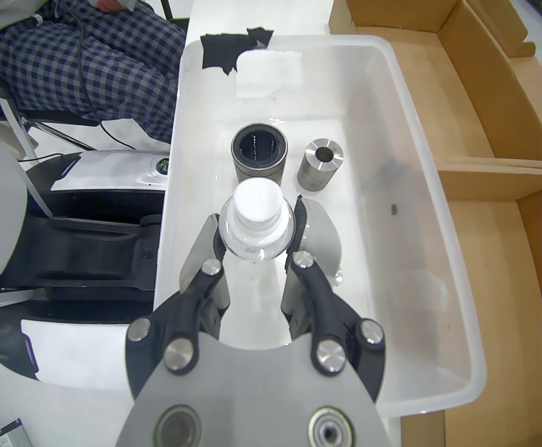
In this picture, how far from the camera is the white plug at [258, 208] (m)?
0.086 meters
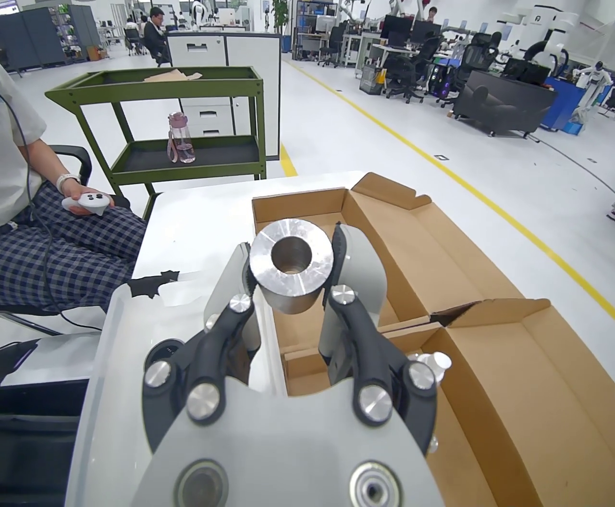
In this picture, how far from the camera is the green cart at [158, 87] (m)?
0.754 meters
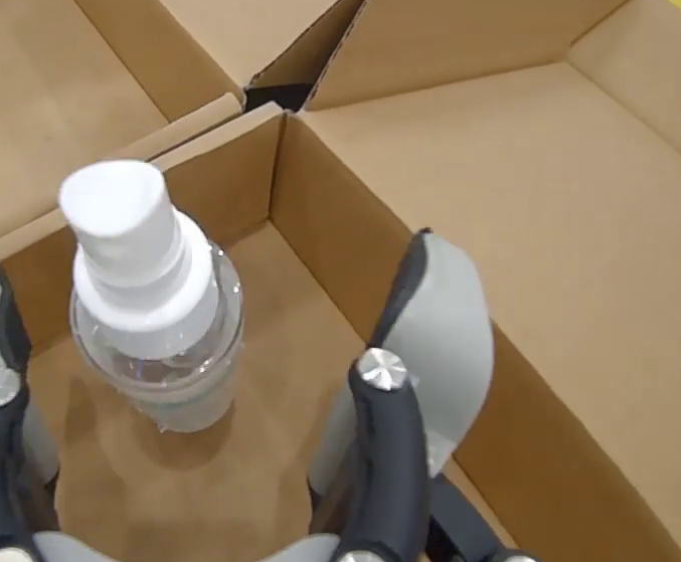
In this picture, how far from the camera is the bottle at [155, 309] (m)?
0.081 meters
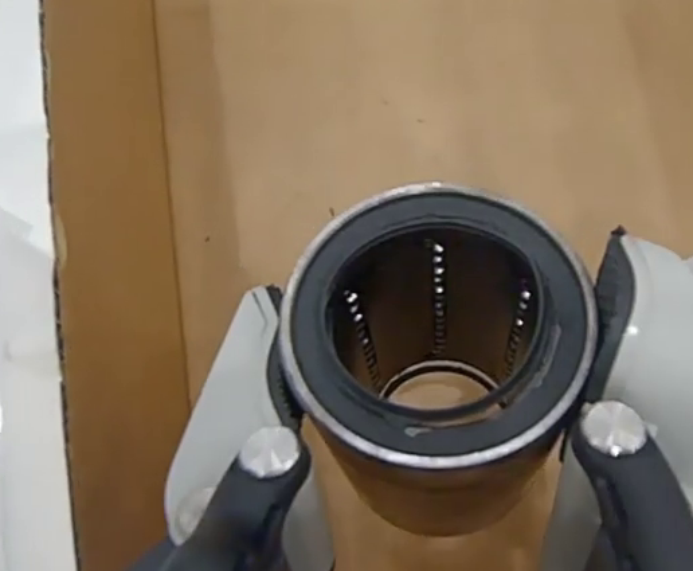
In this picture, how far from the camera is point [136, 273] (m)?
0.181 meters
